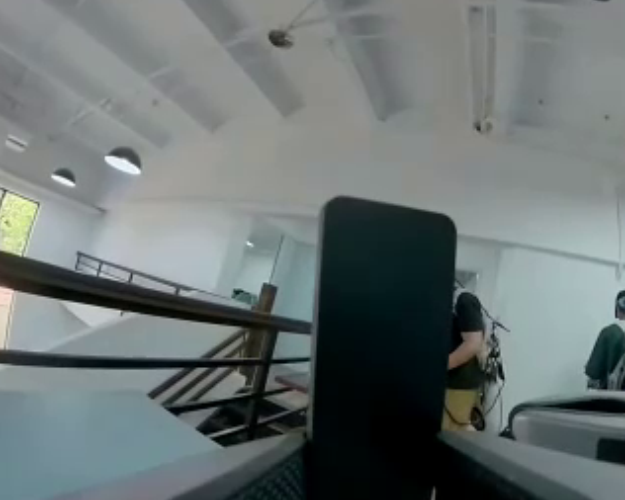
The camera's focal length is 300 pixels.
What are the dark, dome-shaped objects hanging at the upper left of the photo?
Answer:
Pendant lamps
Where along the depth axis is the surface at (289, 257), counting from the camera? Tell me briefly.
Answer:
Its depth is about 5.46 m.
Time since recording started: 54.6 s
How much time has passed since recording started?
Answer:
54.6 s
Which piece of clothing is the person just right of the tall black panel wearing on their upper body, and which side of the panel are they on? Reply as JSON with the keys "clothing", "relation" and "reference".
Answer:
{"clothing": "dark short-sleeved shirt", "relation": "right of", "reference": "tall black panel"}
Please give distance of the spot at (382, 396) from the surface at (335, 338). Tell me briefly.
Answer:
Just about 0.02 m.
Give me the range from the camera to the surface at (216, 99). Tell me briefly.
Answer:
It's roughly 4.37 m from the lens.
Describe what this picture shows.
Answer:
A tilted view of a bright white room with a beamed ceiling, hanging lamps and dark railings, with a tall black panel in the foreground and people partly visible on the right.
